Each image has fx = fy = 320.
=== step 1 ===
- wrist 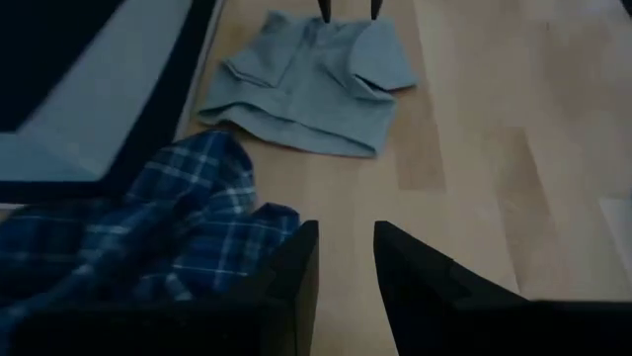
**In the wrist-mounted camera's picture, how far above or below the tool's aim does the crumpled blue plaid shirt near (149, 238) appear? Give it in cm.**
5.3cm down.

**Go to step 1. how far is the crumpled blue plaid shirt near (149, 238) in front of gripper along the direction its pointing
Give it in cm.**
Around 9.1cm.

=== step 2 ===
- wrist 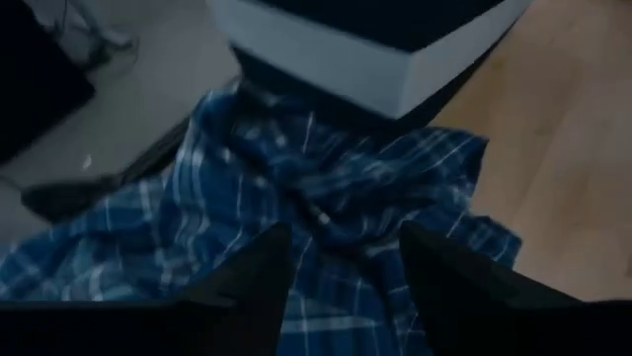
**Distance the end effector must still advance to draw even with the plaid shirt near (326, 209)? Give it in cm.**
Around 7.9cm.

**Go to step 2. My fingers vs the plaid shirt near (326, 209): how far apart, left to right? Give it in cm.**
0.6cm left.

